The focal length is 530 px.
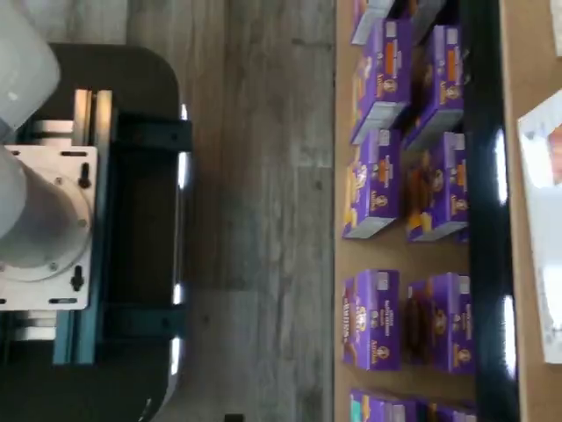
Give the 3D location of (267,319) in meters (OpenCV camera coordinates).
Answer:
(-0.040, 0.187, 1.003)

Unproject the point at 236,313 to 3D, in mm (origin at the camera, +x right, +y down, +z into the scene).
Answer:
(-98, 175, 1000)

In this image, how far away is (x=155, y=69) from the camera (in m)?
0.732

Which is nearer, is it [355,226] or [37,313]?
[37,313]

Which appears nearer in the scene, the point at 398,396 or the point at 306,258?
the point at 398,396

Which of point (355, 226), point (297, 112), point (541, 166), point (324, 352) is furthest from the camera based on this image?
point (297, 112)

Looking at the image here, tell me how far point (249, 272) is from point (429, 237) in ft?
1.124

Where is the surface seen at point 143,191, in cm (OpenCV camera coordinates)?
(-19.0, -3.8, 69.5)

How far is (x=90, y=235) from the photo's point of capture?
0.603 m

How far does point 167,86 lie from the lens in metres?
0.729

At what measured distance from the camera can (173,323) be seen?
0.643 m

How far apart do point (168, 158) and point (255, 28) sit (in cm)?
53.5

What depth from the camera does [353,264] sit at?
0.958 metres

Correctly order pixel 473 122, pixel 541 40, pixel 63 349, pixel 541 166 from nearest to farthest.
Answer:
pixel 541 166
pixel 541 40
pixel 473 122
pixel 63 349

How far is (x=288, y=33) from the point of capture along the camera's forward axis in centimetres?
112.7

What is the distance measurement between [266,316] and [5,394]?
477 mm

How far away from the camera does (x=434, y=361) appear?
2.639ft

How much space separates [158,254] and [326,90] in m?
0.582

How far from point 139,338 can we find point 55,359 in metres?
0.091

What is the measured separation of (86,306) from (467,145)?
1.441 ft

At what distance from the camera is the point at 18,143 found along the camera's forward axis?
2.174ft

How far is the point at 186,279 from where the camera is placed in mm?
1003

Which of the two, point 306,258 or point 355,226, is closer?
point 355,226
